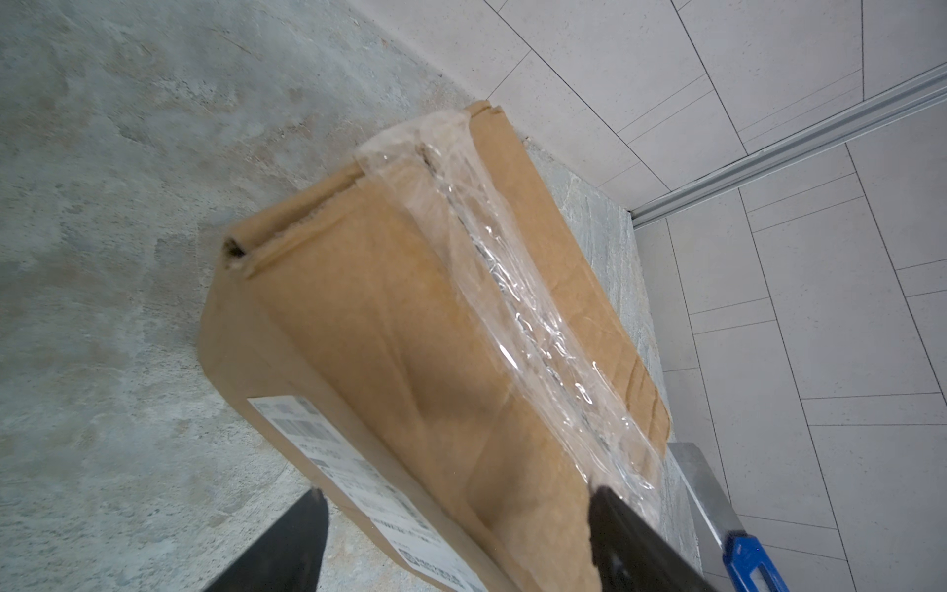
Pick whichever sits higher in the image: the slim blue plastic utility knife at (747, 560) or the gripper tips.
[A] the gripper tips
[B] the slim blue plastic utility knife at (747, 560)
A

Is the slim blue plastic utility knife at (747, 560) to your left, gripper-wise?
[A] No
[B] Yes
A

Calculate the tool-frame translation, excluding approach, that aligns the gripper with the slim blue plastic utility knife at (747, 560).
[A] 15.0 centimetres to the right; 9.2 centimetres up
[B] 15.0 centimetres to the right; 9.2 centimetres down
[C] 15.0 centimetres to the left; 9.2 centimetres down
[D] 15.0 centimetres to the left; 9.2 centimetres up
B

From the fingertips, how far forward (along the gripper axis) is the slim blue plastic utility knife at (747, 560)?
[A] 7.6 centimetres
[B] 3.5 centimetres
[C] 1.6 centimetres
B

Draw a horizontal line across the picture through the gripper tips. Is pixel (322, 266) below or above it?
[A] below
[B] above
B

